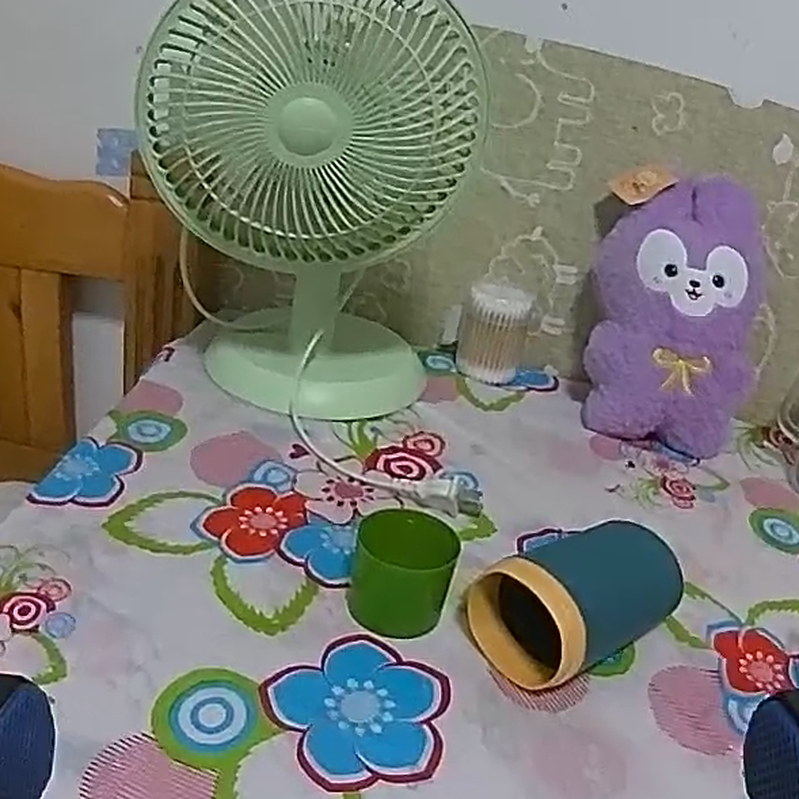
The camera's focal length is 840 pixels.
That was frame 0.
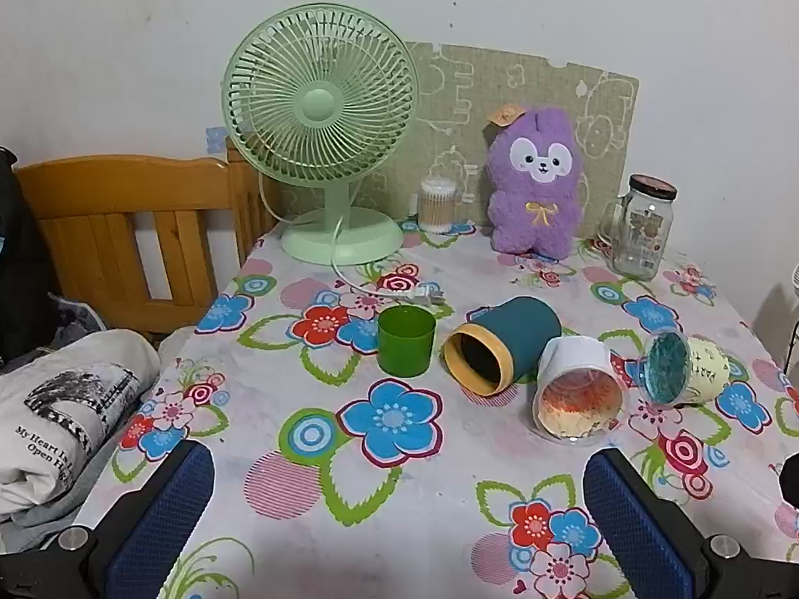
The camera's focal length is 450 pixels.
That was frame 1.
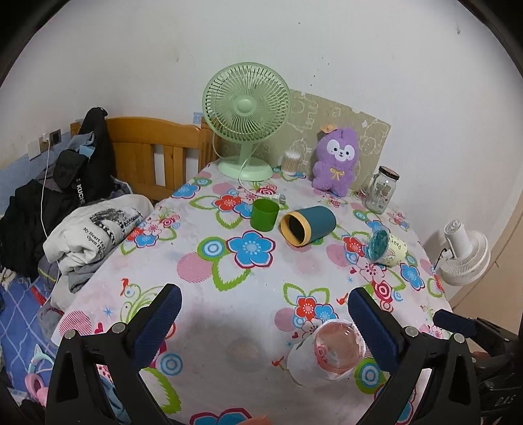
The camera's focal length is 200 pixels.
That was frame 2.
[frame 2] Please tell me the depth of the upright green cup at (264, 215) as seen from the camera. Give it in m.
Looks like 0.372 meters.
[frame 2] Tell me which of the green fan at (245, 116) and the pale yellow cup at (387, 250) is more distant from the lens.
Farther: the green fan
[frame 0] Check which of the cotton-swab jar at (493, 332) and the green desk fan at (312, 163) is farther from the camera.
My answer is the cotton-swab jar.
